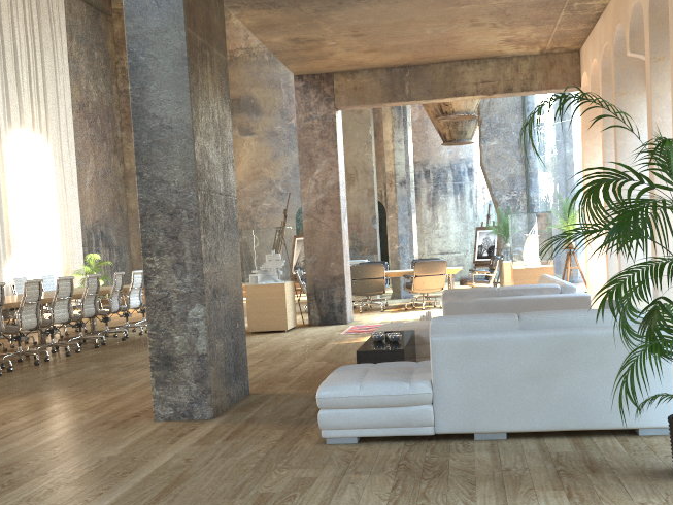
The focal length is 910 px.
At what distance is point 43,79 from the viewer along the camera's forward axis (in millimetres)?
23175

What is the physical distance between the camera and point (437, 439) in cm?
530

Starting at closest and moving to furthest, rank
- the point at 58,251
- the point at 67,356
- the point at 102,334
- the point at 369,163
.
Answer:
the point at 67,356, the point at 102,334, the point at 369,163, the point at 58,251

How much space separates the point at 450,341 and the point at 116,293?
929 cm

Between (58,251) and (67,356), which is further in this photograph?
(58,251)

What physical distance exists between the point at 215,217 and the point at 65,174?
60.4 feet

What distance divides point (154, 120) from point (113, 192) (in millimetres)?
21994

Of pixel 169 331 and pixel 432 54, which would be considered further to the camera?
pixel 432 54

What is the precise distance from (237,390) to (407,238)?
1327cm

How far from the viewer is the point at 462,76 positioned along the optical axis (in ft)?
45.1

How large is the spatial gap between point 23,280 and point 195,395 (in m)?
9.13

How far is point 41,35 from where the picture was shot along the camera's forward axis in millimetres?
23186

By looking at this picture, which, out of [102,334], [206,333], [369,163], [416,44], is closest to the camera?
[206,333]

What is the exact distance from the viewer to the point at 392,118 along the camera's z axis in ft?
65.5

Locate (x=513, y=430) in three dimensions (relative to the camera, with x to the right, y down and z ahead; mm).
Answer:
(1025, 1028, 5179)

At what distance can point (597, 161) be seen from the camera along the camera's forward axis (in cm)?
1354

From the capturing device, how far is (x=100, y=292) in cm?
1334

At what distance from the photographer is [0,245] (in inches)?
799

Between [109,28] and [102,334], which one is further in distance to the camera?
[109,28]

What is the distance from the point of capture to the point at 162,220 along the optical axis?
6.44m

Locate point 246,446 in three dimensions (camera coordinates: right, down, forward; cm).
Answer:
(-54, 118, 541)

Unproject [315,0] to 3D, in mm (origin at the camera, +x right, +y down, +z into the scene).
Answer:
(-224, -2707, 10005)

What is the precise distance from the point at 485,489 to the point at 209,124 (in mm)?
3753
